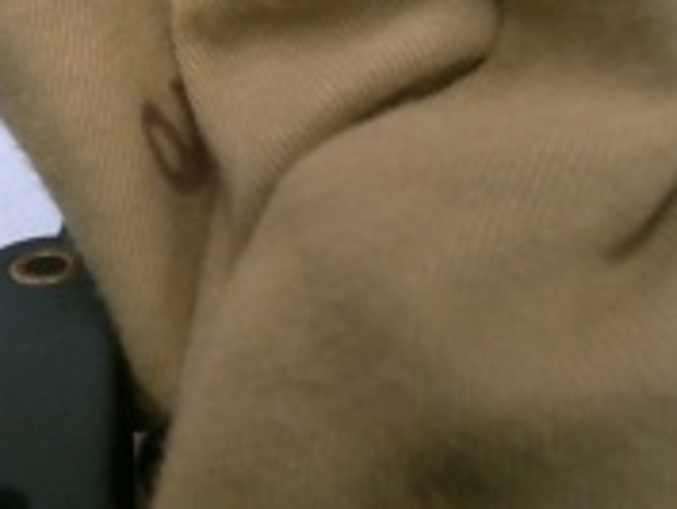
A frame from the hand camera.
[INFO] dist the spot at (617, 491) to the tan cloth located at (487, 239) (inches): 0.7
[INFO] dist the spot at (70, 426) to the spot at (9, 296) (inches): 0.8
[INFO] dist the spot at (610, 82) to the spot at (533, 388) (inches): 0.9
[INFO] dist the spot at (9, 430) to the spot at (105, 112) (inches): 1.1
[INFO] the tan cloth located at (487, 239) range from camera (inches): 2.2
